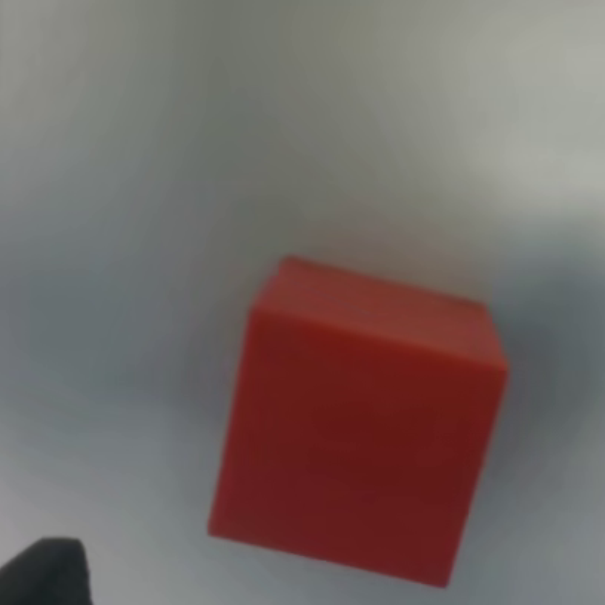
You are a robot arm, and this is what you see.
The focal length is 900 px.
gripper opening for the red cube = 41 mm
